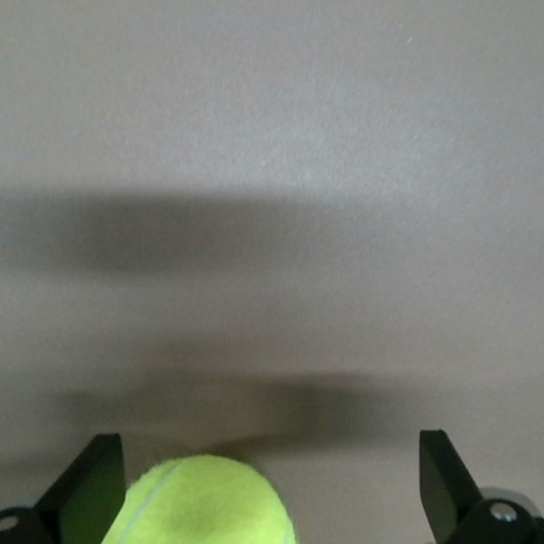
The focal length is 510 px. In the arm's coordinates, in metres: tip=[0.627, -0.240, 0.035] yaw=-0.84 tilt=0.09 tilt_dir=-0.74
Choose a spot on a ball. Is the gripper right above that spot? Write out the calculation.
Ball: at (198, 527)
Going straight down, the gripper lands at: (268, 403)
Offset right in the picture ~ -0.023 m
Offset up in the picture ~ -0.018 m
Picture right, in the arm's axes = (cos(yaw), sin(yaw)) = (cos(-0.84), sin(-0.84)) = (0.667, -0.745)
Picture up, in the arm's axes = (-sin(yaw), cos(yaw)) = (0.745, 0.667)
Move = offset right * picture right + offset up * picture up = -0.023 * (0.667, -0.745) + (-0.018) * (0.745, 0.667) = (-0.029, 0.005) m
Target = tip + move = (0.627, -0.240) + (-0.029, 0.005) = (0.598, -0.235) m
Length of the move = sqrt((-0.029)**2 + 0.005**2) = 0.029 m
Lined up (within 0.02 m)? 0.029 >= 0.02, so no
